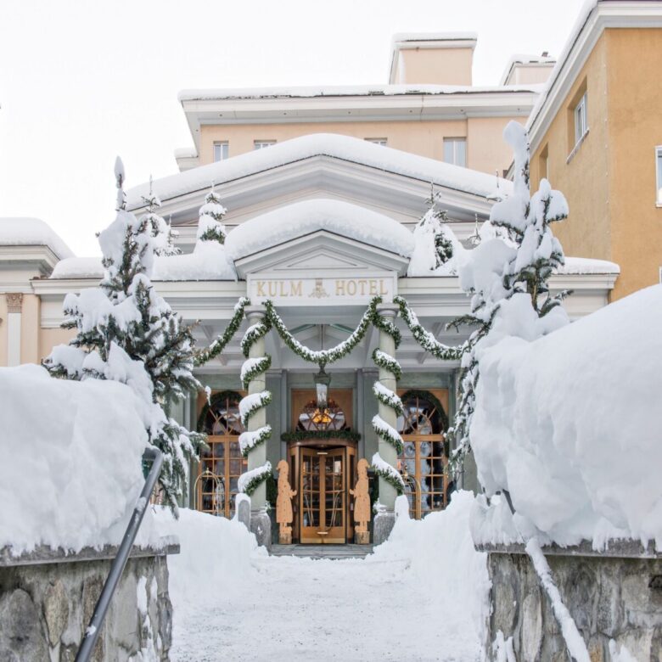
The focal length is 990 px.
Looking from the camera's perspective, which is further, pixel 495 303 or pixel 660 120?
pixel 660 120

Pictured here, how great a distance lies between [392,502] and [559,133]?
12.4 metres

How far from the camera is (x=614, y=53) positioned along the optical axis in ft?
72.2

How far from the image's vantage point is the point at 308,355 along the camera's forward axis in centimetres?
1917

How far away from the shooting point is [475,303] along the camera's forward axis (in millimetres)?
6812

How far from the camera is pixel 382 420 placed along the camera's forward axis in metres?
18.7

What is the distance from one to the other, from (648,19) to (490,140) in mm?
12699

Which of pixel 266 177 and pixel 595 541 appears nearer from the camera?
pixel 595 541

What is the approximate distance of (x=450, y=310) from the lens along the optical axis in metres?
19.6

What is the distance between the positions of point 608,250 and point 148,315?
1662cm

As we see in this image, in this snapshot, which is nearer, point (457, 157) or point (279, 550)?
point (279, 550)

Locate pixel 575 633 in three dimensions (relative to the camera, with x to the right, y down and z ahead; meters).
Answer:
(0.88, 1.10, 3.60)

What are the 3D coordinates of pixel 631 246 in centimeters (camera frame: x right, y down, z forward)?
(659, -185, 2177)

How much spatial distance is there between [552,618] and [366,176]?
2160cm

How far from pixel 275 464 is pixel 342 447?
1.83 m

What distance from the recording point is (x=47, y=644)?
12.1ft

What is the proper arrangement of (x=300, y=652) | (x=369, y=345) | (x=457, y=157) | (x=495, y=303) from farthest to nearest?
(x=457, y=157) > (x=369, y=345) > (x=300, y=652) > (x=495, y=303)

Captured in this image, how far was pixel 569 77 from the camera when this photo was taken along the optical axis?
2455 centimetres

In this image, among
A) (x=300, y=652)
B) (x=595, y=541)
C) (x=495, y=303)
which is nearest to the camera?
(x=595, y=541)

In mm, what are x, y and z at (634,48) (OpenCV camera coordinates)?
(6722, -6252, 22000)

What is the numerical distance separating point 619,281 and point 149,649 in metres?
17.2

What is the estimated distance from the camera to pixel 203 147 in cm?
3581

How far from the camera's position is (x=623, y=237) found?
2181 cm
